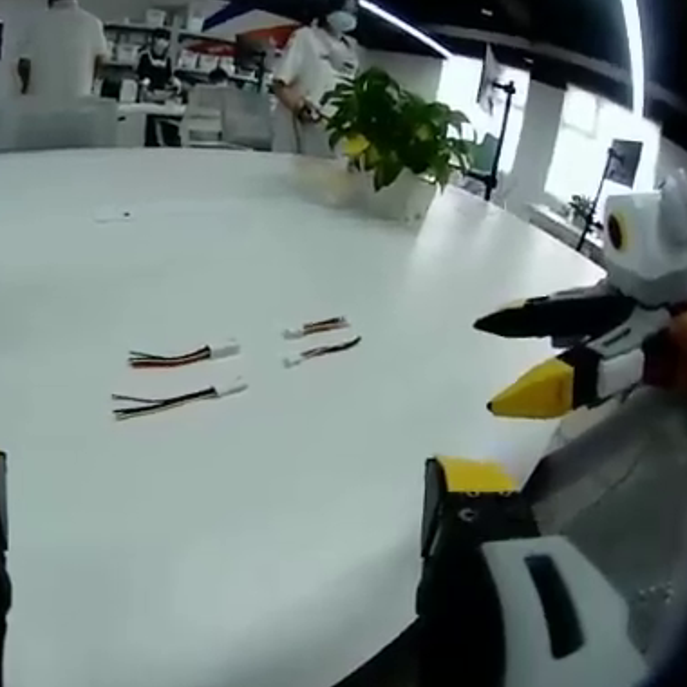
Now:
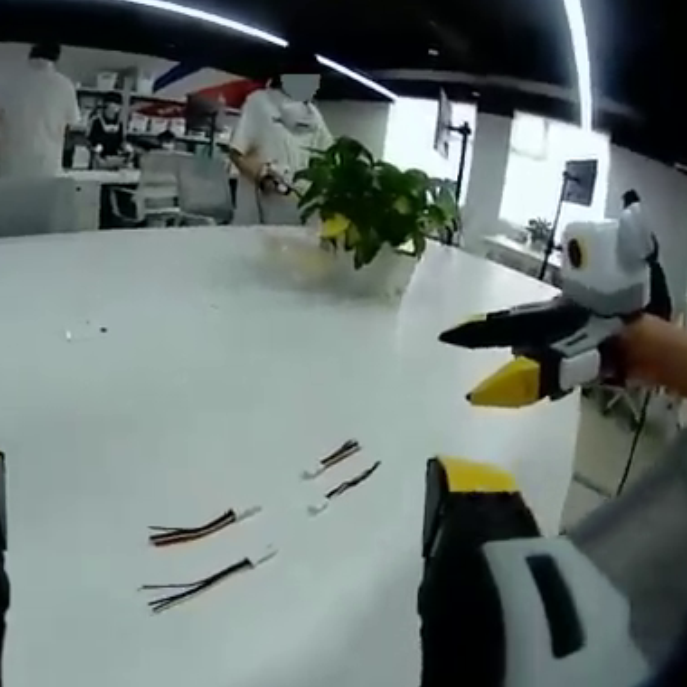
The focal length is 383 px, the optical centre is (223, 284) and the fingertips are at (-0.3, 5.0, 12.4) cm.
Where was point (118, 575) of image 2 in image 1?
[93, 386]
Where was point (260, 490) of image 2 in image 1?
[240, 334]
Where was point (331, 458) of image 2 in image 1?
[315, 325]
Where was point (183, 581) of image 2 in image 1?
[150, 397]
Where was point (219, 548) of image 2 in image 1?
[190, 376]
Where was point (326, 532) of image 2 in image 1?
[299, 383]
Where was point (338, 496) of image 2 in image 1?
[316, 357]
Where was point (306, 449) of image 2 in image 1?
[292, 314]
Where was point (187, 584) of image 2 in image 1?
[153, 400]
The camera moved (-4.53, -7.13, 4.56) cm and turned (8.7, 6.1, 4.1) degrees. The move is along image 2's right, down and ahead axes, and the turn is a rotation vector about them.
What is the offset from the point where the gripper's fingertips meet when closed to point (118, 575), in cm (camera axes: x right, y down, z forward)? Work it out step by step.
Same point in image 1: (93, 386)
Lens distortion: too large to triangulate
Depth ≈ 19.2 cm
Right of the camera ≈ -7.0 cm
Down from the camera ≈ 19.3 cm
Offset = (right, down, depth) - fingertips = (-7.0, 19.3, 19.2) - (-0.3, 5.0, 12.4) = (-6.7, 14.3, 6.8) cm
Between the fingers? no
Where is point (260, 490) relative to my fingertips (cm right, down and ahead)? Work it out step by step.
Same point in image 1: (240, 334)
Lens distortion: too large to triangulate
Depth ≈ 28.7 cm
Right of the camera ≈ 3.1 cm
Down from the camera ≈ 17.3 cm
Offset = (right, down, depth) - fingertips = (3.1, 17.3, 28.7) - (-0.3, 5.0, 12.4) = (3.4, 12.3, 16.3) cm
Between the fingers? no
